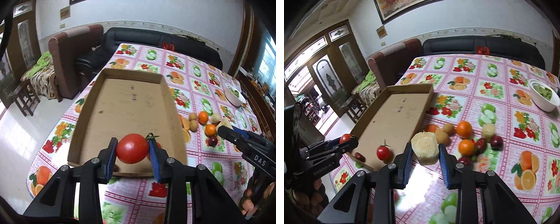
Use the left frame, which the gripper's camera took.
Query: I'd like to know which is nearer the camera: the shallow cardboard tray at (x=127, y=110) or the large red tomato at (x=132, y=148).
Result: the large red tomato
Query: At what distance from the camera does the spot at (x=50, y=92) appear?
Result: 125.9 centimetres
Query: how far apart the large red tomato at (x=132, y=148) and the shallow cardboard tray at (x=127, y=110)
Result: 17.3 centimetres
